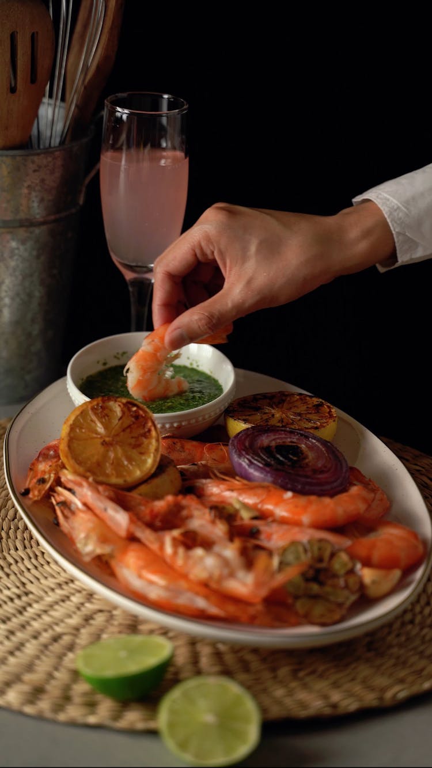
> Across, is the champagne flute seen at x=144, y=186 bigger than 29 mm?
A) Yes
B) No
A)
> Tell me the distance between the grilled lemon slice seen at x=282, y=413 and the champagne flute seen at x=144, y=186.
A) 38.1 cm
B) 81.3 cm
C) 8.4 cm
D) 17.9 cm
D)
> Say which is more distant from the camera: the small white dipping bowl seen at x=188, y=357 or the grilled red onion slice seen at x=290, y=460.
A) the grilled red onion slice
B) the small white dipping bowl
B)
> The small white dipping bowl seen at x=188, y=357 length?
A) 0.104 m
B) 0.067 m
A)
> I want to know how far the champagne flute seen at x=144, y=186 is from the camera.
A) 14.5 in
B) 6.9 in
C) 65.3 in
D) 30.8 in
D)
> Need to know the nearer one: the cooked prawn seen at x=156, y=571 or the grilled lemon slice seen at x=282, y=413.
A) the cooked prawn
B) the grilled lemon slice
A)
